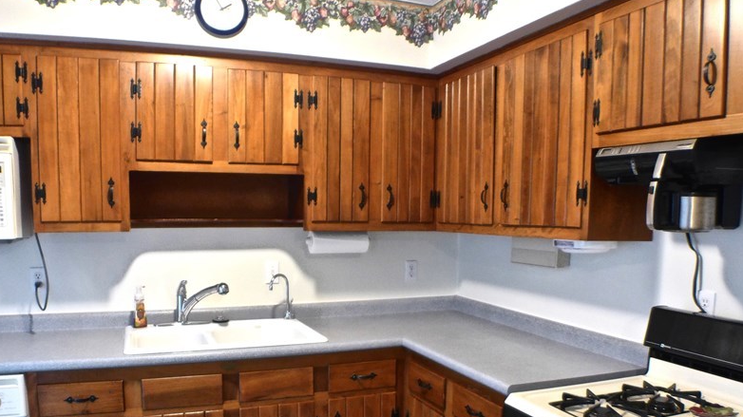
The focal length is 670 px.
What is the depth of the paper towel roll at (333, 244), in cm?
312.8
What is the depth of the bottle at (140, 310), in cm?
299.1
